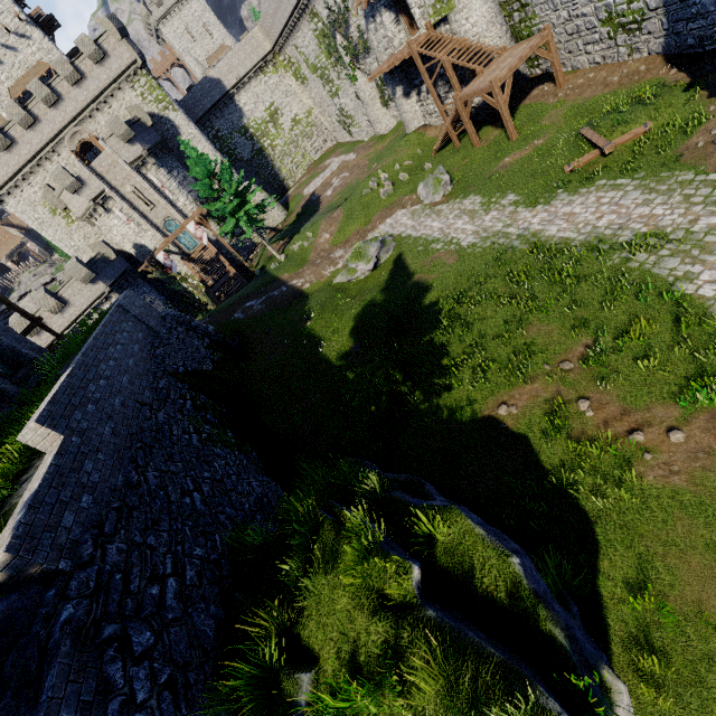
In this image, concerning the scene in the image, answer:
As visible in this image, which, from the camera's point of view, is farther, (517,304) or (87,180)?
(87,180)

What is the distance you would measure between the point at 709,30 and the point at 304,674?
2378 centimetres

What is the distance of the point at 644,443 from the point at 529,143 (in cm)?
1744

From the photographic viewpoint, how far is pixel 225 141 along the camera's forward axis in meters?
47.6

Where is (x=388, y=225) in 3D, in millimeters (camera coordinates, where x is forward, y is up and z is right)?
(23922, 8859, 2056)

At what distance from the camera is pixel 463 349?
12.5 m

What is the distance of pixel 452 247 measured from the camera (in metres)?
17.2

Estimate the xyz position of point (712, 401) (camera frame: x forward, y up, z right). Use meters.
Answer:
(7.25, -0.87, 7.17)

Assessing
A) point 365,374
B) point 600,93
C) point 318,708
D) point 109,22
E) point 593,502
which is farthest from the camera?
point 109,22

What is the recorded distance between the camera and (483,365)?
1156 centimetres

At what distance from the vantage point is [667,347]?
8.52 meters

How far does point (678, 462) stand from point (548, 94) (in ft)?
71.6

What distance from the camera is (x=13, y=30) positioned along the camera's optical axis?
38562mm

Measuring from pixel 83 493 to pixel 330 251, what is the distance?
2326 centimetres

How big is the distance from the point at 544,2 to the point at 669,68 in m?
8.41

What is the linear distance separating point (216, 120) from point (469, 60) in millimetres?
37006

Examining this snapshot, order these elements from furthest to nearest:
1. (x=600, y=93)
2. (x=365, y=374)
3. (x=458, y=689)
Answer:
(x=600, y=93), (x=365, y=374), (x=458, y=689)

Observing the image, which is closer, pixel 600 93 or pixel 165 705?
pixel 165 705

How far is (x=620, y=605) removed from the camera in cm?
631

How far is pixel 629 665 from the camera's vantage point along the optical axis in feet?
19.1

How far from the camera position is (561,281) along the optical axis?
37.8 feet

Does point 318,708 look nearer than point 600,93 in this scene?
Yes

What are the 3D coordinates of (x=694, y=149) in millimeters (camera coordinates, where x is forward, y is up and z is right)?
(11883, 6925, 11159)
